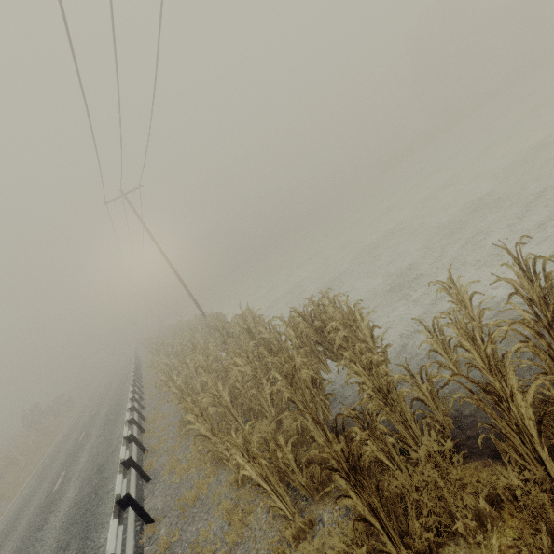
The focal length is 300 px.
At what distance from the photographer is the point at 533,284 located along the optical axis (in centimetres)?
431

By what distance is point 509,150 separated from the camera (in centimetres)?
1664

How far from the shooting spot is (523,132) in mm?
18364

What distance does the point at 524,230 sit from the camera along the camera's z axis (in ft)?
27.0

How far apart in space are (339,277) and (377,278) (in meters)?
3.42

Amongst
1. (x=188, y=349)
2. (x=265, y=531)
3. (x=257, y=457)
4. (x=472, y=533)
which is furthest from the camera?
(x=188, y=349)

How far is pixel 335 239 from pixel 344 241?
4.48 meters

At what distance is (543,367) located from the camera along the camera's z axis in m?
3.14

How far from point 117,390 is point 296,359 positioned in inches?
1031

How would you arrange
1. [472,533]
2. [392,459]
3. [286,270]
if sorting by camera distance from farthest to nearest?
[286,270] > [392,459] > [472,533]

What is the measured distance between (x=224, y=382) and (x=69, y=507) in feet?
21.1

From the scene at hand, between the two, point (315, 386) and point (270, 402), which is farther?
point (270, 402)

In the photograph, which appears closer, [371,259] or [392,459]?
[392,459]

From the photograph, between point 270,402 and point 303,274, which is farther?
point 303,274

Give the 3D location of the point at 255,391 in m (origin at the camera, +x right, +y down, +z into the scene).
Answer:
(-0.53, 2.76, 7.23)

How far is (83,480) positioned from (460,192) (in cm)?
2104

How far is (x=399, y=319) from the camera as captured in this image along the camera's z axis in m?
8.26

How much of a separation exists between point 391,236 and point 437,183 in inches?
334
